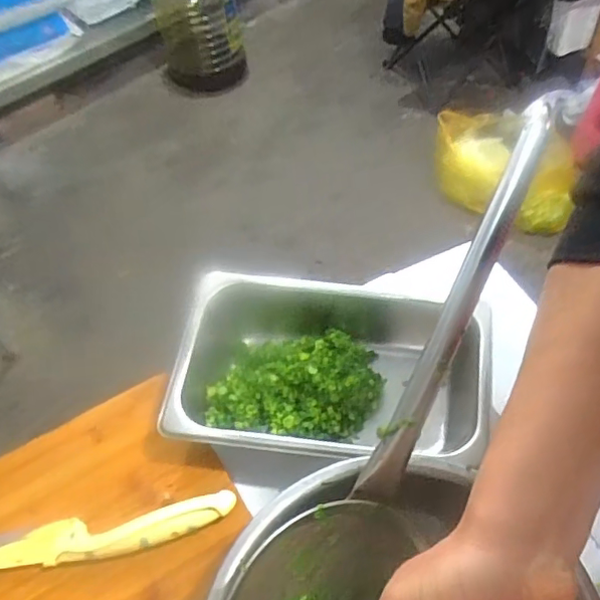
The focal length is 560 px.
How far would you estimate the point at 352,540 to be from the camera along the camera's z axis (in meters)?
0.37

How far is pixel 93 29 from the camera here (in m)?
2.24

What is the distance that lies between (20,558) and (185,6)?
2.23 metres

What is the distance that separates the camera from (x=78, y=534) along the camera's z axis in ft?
1.43

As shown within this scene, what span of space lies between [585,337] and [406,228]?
1.74m

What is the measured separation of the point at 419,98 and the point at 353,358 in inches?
73.62

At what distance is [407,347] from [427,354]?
157 millimetres

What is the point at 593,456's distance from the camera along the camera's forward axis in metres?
0.27

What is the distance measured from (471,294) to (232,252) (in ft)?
4.92

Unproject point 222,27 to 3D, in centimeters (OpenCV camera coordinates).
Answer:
(-25.9, -96.9, 225.6)

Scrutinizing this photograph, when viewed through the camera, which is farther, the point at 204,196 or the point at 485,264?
the point at 204,196

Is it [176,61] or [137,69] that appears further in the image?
[137,69]

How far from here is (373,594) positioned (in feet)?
1.27

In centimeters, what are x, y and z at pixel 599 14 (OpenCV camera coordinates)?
(98.6, -91.5, 187.0)

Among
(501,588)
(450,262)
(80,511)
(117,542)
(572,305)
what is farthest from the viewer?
(450,262)

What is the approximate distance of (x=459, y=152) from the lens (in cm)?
172.5

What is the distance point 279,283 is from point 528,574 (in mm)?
326

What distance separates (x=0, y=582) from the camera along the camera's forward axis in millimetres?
429

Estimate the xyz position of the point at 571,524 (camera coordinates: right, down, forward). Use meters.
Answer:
(0.141, 0.116, 0.263)

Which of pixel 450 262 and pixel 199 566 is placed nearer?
pixel 199 566

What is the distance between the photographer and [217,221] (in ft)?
6.08

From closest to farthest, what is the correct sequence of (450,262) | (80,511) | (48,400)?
(80,511) → (450,262) → (48,400)

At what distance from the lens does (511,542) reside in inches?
10.08
